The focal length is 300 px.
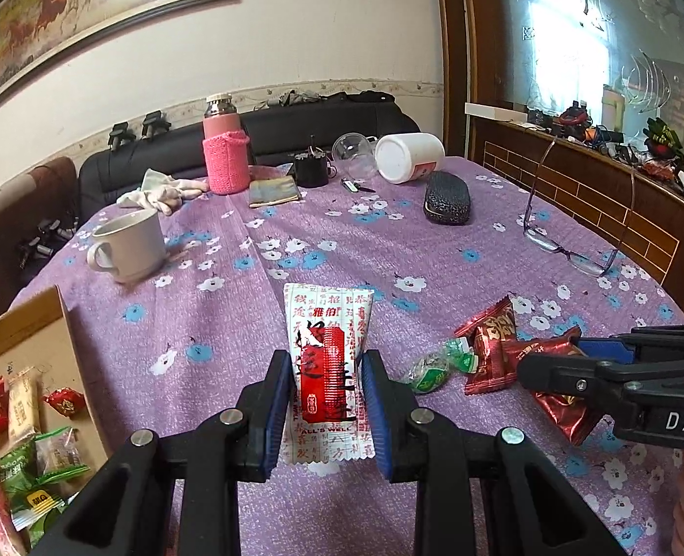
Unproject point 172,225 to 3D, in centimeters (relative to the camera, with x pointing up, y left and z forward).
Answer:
(8.1, 25.8, 40.3)

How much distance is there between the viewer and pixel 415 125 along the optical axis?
148.3cm

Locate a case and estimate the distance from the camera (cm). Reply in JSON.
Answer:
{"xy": [447, 200], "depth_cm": 36.1}

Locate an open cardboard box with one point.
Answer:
(30, 332)

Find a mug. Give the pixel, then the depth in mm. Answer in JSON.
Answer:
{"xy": [130, 246], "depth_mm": 260}

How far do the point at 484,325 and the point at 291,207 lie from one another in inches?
12.67

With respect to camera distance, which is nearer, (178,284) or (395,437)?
(395,437)

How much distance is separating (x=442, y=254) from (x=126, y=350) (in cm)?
32.1

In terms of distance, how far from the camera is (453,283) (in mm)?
270

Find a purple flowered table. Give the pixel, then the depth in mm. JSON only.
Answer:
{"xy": [240, 342], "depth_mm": 218}

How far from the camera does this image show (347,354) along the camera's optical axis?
0.112 metres

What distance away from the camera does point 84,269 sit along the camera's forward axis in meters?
0.305

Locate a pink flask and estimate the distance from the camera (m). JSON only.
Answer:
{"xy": [226, 153], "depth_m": 0.467}

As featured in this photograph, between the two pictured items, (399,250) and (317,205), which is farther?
(317,205)

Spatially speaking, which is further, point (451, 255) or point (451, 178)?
point (451, 178)

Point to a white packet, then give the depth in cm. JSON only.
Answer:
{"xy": [326, 366], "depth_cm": 11.0}

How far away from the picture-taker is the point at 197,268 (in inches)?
11.72

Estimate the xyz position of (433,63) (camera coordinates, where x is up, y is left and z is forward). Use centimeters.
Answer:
(135.8, -59.7, 149.4)

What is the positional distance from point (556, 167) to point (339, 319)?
1.105m

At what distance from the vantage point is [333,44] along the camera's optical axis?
4.331ft

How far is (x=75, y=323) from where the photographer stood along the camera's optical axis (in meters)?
0.225

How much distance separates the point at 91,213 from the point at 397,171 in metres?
1.543

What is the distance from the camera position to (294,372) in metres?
0.109
